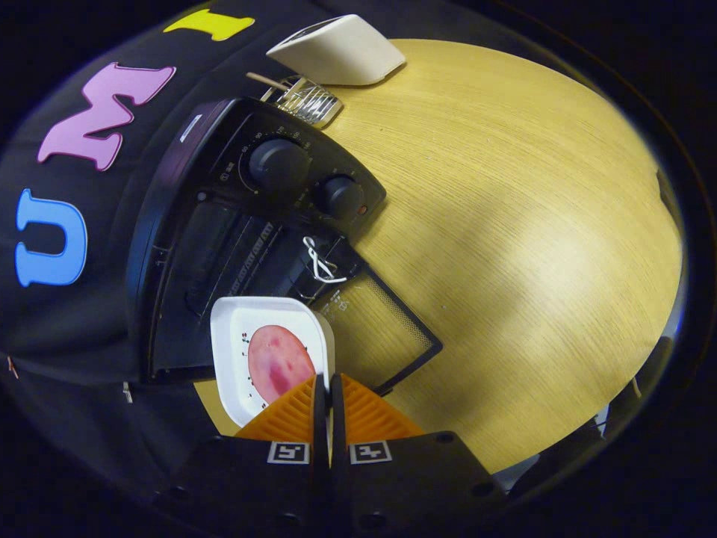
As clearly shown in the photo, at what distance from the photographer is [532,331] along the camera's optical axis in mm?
177

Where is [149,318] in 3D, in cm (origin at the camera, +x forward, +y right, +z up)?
(13.8, -16.6, -4.4)

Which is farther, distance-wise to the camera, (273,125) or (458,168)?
(458,168)

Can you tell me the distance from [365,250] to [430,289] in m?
0.088

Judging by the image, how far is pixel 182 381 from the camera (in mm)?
207

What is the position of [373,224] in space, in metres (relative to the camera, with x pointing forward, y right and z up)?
(0.271, 0.018, 0.057)

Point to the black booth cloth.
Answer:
(72,321)

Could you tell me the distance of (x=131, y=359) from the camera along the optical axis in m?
0.148

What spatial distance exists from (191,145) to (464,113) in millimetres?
290

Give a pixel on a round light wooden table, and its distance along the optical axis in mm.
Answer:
[520, 225], 193 mm

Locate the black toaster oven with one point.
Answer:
(184, 246)

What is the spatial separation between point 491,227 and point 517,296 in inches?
3.05

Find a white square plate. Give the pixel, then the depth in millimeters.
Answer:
(234, 340), 217 millimeters

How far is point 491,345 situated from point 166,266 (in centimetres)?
27.5

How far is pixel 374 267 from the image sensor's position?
267mm

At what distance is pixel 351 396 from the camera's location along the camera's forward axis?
11.4 cm

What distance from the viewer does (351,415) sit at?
0.093m

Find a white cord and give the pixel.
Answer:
(319, 265)

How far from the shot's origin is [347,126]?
0.306m

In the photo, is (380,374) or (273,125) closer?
(273,125)

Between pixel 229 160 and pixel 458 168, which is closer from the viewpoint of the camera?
pixel 229 160

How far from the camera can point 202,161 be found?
3.99 inches
